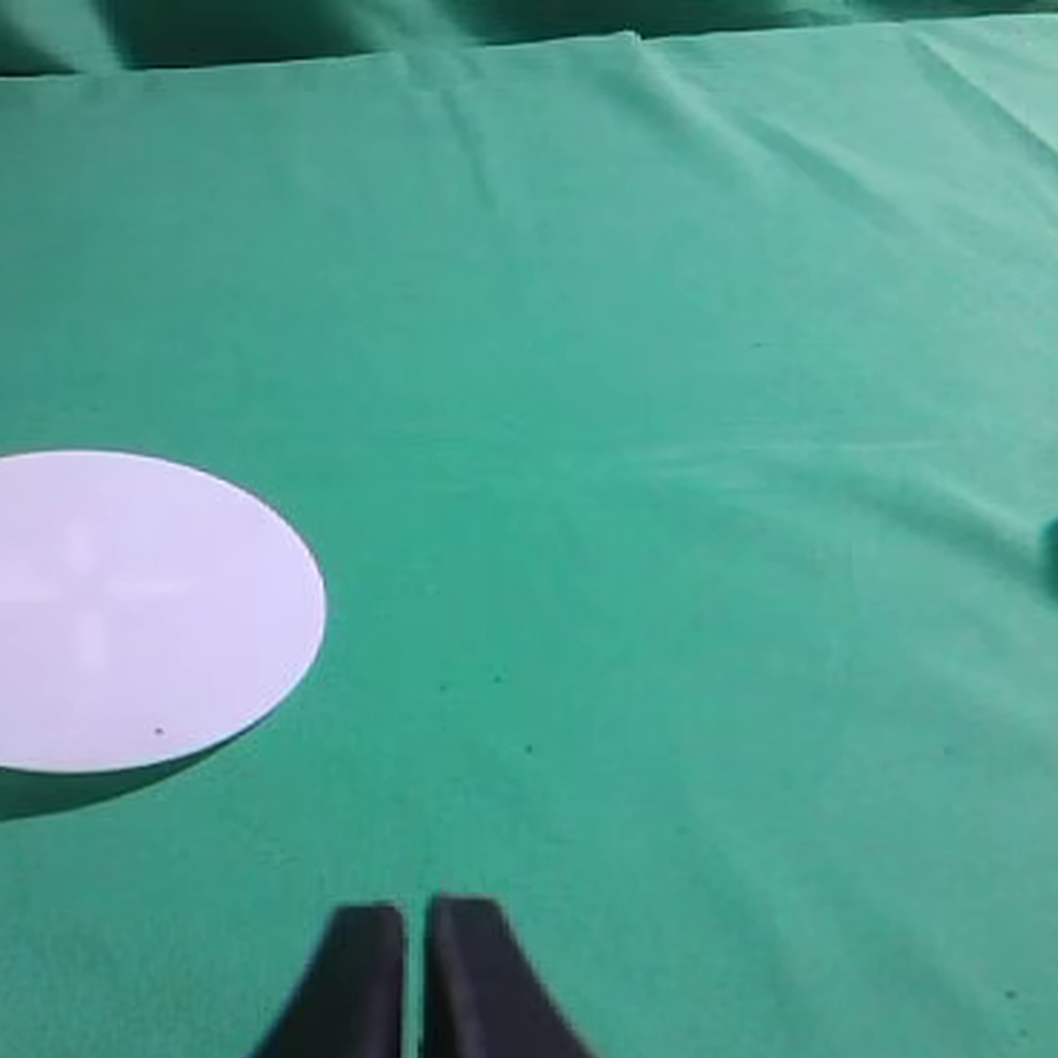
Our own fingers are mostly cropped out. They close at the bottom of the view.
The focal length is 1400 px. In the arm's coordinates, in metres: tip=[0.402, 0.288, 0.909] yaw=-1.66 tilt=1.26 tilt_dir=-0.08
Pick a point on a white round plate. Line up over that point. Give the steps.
White round plate: at (72, 610)
Spot straight below the gripper: below the image
Error right in the image ≈ -0.086 m
Error up in the image ≈ 0.198 m
Image right, in the arm's axes = (cos(yaw), sin(yaw)) = (cos(-1.66), sin(-1.66)) = (-0.089, -0.996)
Image up, in the arm's axes = (-sin(yaw), cos(yaw)) = (0.996, -0.089)
Move = error right × image right + error up × image up = -0.086 × (-0.089, -0.996) + 0.198 × (0.996, -0.089) = (0.205, 0.068) m
New position = tip + move = (0.402, 0.288) + (0.205, 0.068) = (0.607, 0.356) m
Distance to move = √(0.205² + 0.068²) = 0.216 m
Lined up already (within 0.02 m)? 0.216 ≥ 0.02, so no
